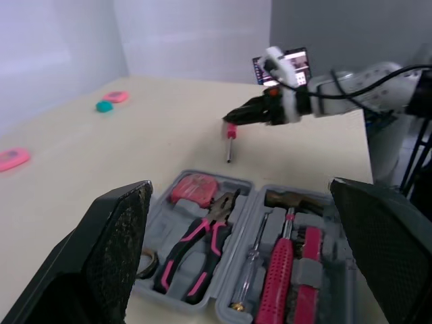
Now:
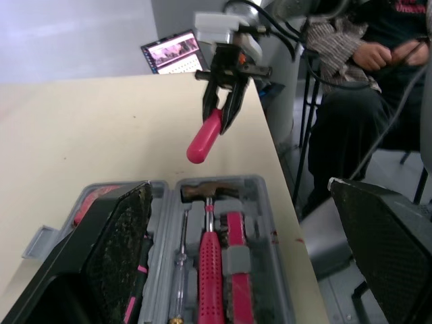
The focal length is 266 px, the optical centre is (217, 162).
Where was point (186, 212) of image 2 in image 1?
[266, 214]
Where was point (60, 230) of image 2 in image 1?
[157, 201]
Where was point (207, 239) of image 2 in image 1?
[282, 245]
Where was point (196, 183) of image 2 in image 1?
[282, 191]
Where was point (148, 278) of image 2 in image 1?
[220, 261]
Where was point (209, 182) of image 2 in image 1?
[294, 193]
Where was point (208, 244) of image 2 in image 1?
[282, 249]
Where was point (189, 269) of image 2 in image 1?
[258, 266]
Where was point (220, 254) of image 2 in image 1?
[291, 262]
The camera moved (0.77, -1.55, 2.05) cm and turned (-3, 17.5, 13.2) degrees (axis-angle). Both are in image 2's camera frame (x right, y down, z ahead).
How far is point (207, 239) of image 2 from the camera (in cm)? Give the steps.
Match in image 1: (282, 245)
Lens distortion: small
With the camera's turn undone = (282, 245) rotated by (3, -17.5, -13.2) degrees = (215, 220)
Shift in y = 220 - 239 = -19 px
Pixels from centre = 220 - 162 = 58 px
Depth = (focal length * move down - pixels from centre * move ahead) / shift = (266 * (-1.55) - 58 * 2.05) / (-19) = (-412.3 - 118.9) / (-19) = -531.2 / (-19) = 28.0 cm
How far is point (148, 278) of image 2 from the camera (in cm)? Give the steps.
Match in image 1: (220, 261)
Lens distortion: small
With the camera's turn undone = (220, 261) rotated by (3, -17.5, -13.2) degrees = (160, 254)
Shift in y = 254 - 278 = -24 px
Pixels from centre = 254 - 162 = 92 px
Depth = (focal length * move down - pixels from centre * move ahead) / shift = (266 * (-1.55) - 92 * 2.05) / (-24) = (-412.3 - 188.6) / (-24) = -600.9 / (-24) = 25.0 cm
